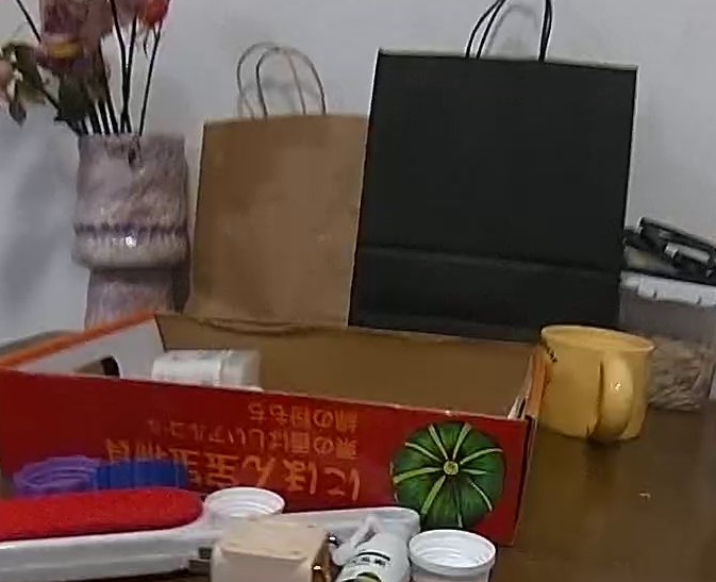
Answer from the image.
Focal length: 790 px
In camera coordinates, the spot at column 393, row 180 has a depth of 77 centimetres.
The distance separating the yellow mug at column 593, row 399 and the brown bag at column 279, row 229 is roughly 40 centimetres.
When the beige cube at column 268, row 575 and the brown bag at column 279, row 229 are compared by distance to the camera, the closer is the beige cube.
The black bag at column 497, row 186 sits 74 centimetres from the camera.
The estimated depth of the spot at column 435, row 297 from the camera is 76 centimetres.
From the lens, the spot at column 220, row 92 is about 92 centimetres away.
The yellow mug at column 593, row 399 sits 60 centimetres from the camera.
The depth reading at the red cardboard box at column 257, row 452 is 42 centimetres.
